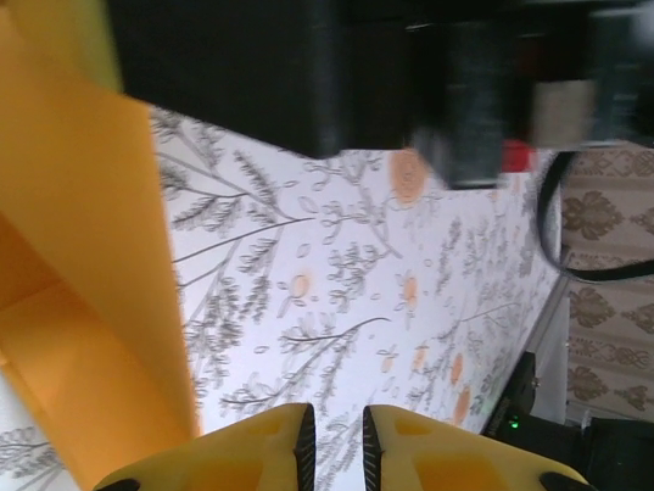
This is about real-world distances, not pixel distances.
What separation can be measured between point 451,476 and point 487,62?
6.1cm

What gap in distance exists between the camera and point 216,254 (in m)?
0.148

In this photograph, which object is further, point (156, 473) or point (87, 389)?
point (87, 389)

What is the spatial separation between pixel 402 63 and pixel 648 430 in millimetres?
391

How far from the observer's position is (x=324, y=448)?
209 mm

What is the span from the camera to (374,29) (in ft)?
0.239

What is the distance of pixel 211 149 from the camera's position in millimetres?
142

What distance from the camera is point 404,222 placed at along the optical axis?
245 mm

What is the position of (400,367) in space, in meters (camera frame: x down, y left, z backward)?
(0.067, -0.040, -0.259)

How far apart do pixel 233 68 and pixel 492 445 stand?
0.224 feet

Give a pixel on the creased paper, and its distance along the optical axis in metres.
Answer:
(59, 262), 0.109 metres

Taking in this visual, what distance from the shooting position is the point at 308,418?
0.278 feet

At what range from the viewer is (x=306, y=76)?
70 millimetres

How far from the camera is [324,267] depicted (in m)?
0.194

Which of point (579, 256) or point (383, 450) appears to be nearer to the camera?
point (383, 450)

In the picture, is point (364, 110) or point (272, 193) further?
point (272, 193)

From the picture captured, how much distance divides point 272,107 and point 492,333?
14.21 inches

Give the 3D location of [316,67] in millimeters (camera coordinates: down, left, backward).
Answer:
(-26, 2, -70)
